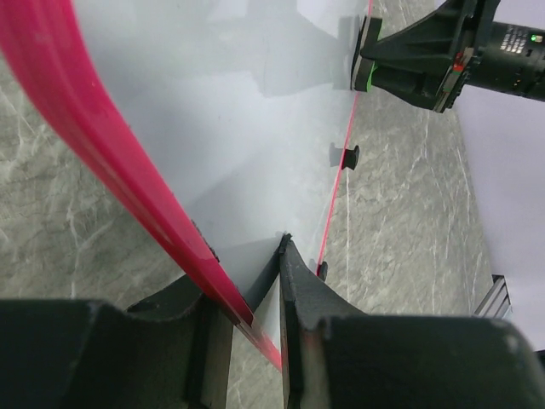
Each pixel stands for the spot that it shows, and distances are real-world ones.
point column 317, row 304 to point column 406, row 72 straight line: 32 centimetres
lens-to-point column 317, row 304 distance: 8 centimetres
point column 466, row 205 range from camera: 65 centimetres
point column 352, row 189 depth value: 42 centimetres
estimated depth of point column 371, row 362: 3 centimetres
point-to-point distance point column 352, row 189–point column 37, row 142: 33 centimetres
